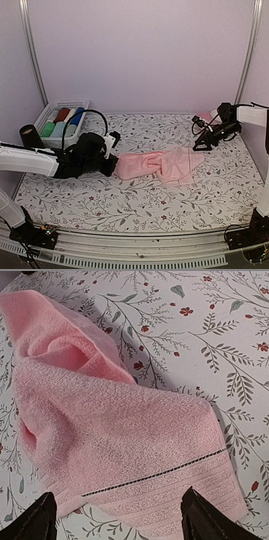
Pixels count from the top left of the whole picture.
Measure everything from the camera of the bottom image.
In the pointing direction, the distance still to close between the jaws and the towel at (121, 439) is 0.092 m.
